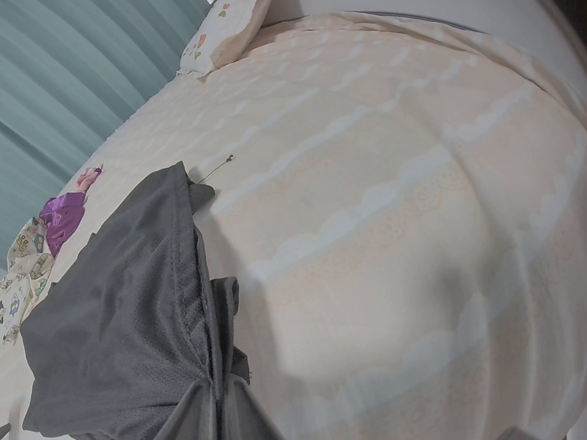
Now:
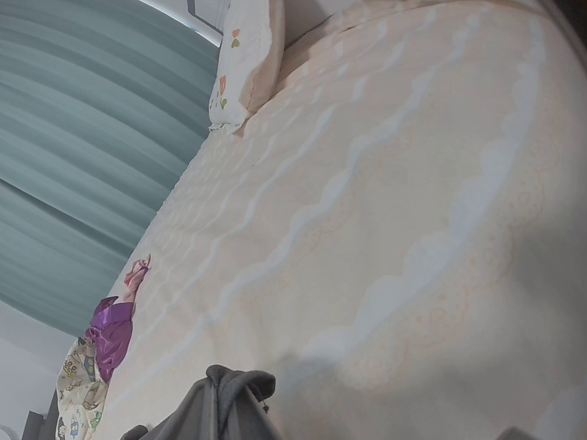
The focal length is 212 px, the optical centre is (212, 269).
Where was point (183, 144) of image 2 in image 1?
[147, 81]
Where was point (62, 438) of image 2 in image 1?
[0, 321]
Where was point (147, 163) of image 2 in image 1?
[107, 91]
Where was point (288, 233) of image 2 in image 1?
[213, 124]
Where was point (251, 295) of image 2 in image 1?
[188, 148]
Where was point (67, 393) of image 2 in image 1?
[19, 260]
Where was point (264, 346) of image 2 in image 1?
[191, 161]
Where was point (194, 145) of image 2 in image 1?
[158, 83]
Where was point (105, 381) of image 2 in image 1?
[53, 254]
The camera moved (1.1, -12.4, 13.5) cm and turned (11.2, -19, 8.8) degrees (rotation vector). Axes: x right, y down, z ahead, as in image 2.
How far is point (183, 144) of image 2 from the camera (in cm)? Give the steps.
Match in image 1: (147, 81)
Lens distortion: too large to triangulate
Estimated depth ~ 125.7 cm
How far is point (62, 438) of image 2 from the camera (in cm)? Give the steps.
Match in image 1: (0, 321)
Lens distortion: too large to triangulate
Estimated depth ~ 36.5 cm
